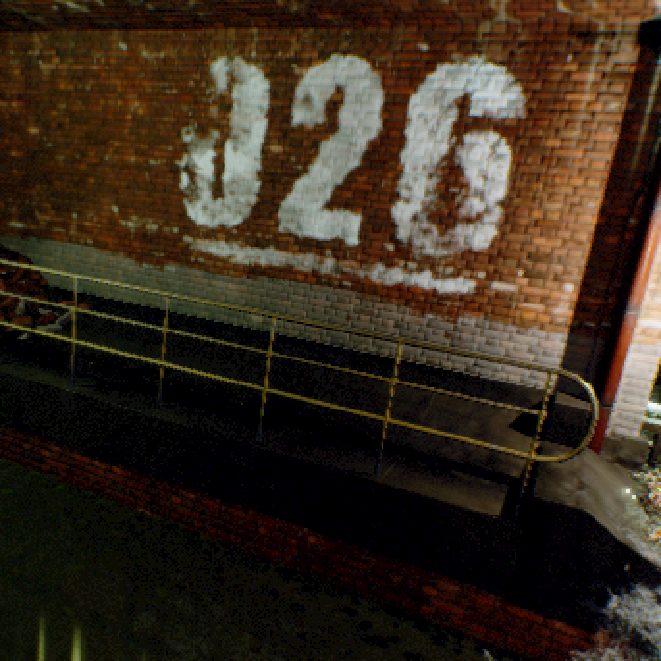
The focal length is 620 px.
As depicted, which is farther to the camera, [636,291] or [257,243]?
[257,243]

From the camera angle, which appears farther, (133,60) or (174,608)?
(133,60)

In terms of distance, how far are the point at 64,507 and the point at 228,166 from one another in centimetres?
492

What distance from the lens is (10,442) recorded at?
7.38 m

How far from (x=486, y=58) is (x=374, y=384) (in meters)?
3.79

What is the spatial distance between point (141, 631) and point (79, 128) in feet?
23.5

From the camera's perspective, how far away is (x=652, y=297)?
690cm

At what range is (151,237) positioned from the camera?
29.4ft

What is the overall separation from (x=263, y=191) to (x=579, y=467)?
5032mm

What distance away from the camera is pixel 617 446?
688cm

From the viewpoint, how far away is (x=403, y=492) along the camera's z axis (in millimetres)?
5545

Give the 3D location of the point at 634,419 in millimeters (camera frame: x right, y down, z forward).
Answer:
(3279, 1004, 7051)

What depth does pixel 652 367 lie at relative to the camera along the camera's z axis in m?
6.96

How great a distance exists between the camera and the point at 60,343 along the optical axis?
8.40 metres

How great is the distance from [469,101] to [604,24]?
1.39 metres

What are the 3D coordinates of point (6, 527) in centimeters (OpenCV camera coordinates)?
(-431, 261, 758)

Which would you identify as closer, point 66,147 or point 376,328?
point 376,328

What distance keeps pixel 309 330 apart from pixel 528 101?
141 inches

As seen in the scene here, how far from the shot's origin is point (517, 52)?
23.3ft

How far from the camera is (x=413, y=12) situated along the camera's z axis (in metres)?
7.16

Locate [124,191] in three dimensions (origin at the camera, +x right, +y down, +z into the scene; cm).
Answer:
(-308, -202, 905)

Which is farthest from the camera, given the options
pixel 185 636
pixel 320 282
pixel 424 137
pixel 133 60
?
pixel 133 60

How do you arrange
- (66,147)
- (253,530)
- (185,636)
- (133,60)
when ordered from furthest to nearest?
1. (66,147)
2. (133,60)
3. (185,636)
4. (253,530)
